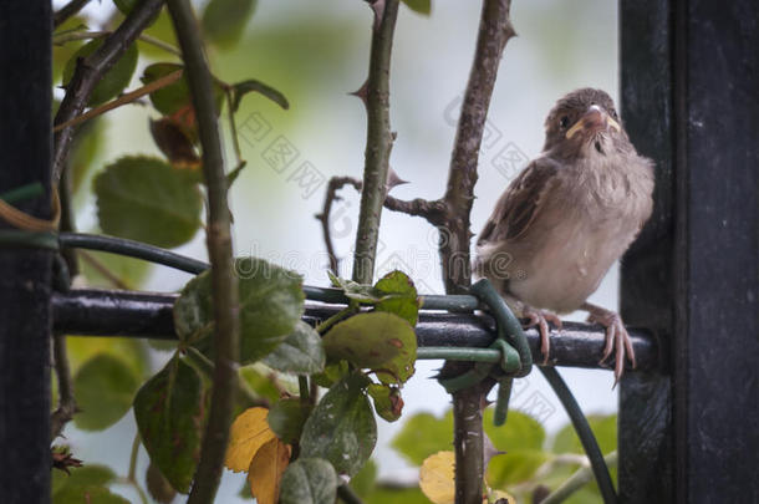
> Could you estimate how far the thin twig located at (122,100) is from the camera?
0.525 meters.
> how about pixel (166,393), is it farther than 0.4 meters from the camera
Yes.
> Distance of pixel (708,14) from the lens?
0.608 meters.
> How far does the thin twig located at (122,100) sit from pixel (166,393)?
0.122 meters.
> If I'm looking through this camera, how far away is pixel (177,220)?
0.652 meters.
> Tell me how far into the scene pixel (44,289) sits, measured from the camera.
0.454 meters.
